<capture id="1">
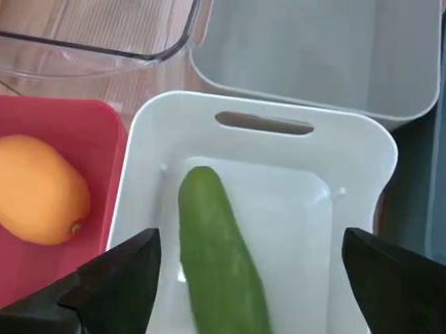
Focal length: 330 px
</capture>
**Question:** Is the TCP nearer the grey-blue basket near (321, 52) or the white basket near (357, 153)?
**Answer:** The white basket

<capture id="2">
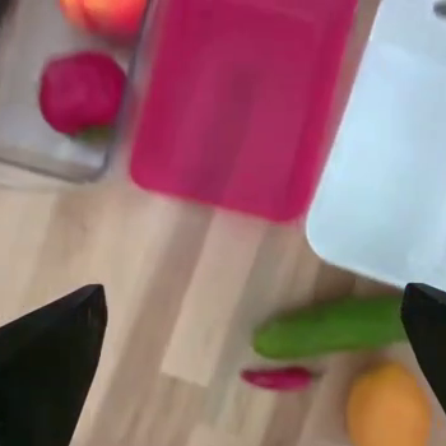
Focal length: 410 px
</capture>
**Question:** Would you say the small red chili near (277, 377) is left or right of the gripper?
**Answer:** Right

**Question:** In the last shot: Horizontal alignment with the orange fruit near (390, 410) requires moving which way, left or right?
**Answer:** Right

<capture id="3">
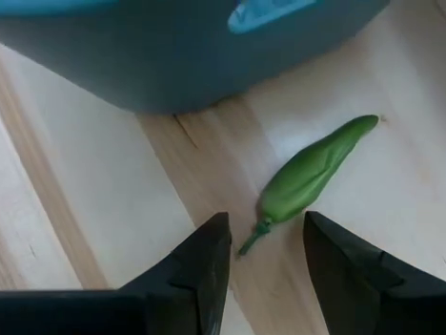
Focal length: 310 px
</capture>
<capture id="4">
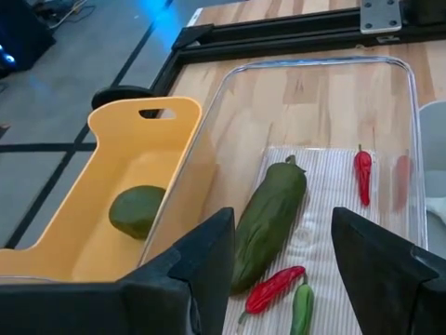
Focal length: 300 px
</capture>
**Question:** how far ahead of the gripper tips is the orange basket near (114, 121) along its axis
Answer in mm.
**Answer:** 241 mm

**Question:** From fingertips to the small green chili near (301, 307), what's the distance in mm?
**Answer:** 144 mm

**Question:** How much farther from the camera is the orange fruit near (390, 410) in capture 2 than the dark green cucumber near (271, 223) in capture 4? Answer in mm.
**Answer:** 45 mm

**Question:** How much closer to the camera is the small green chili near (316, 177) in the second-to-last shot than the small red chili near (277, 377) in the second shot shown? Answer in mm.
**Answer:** 229 mm

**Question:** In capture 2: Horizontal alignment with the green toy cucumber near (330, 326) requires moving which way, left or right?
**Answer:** Right

